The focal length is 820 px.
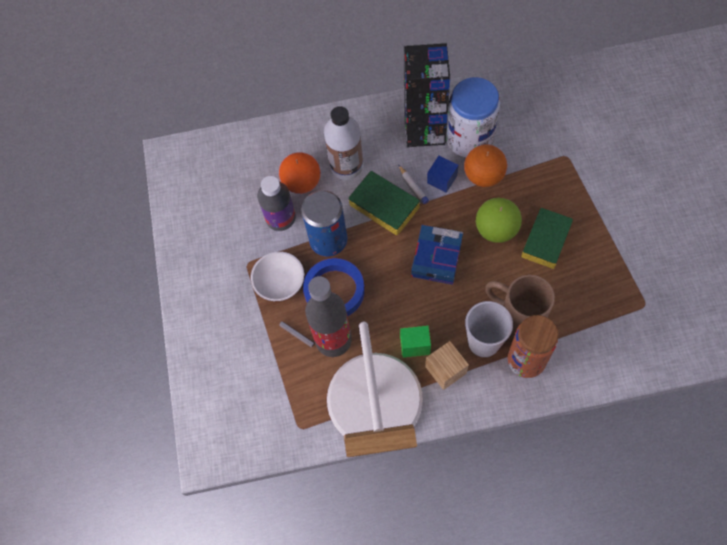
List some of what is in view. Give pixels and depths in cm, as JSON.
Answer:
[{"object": "cube", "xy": [443, 173], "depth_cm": 141.3}, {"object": "marker", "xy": [413, 185], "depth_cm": 143.7}, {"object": "jar", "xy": [532, 346], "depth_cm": 118.2}, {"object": "box", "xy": [426, 94], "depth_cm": 133.5}]

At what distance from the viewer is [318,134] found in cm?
150.4

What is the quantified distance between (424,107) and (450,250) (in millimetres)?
242

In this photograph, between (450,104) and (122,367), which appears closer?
(450,104)

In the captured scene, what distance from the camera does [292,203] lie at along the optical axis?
54.90 inches

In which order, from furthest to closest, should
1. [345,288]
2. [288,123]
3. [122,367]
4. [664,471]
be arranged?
[122,367] > [664,471] > [288,123] > [345,288]

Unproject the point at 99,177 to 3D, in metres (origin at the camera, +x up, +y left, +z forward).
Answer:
(0.290, 0.807, 2.506)

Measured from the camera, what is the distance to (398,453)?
2128mm

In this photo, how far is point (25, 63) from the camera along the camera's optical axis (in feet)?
8.838

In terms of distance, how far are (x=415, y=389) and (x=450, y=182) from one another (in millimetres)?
374

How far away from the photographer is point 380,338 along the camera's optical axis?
1342 millimetres

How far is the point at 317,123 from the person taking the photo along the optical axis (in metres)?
1.514

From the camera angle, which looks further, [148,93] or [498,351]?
[148,93]

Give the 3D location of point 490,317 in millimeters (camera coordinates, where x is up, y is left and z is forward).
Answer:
(-71, -201, 1298)

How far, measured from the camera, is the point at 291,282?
1385mm

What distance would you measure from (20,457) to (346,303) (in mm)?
1291

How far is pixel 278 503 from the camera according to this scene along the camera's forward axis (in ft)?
6.870

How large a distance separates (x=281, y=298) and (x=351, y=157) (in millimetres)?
269
